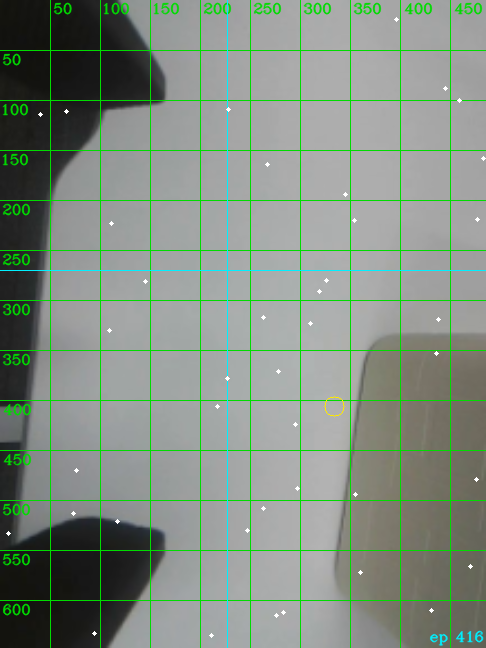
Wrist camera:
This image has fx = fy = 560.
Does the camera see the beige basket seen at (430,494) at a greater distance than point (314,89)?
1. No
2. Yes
1.

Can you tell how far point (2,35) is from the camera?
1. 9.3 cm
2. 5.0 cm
1.

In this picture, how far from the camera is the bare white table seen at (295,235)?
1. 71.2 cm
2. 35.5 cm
2.

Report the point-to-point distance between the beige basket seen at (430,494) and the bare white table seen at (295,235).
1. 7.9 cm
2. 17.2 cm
2.

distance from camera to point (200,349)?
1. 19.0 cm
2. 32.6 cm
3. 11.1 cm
2.

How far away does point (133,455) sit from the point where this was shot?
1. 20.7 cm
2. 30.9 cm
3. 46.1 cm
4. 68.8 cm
2.

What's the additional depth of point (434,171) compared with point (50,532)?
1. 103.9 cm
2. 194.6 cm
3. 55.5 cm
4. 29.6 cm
4.

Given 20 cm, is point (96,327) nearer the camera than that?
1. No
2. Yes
1.

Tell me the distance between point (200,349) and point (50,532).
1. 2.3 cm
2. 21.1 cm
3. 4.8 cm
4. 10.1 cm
2.

